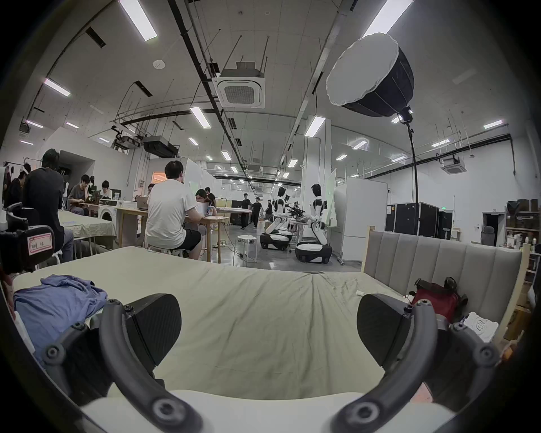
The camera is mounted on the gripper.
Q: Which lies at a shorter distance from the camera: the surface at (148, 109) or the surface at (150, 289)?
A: the surface at (150, 289)
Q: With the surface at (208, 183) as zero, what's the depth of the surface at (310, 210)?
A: -4.78 metres
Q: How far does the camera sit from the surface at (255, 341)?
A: 0.40 metres
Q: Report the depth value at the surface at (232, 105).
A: 2.99 metres
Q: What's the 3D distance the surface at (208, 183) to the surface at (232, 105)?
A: 5.55 metres
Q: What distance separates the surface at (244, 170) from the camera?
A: 8.38 metres
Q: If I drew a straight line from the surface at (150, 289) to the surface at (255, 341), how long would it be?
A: 0.53 metres
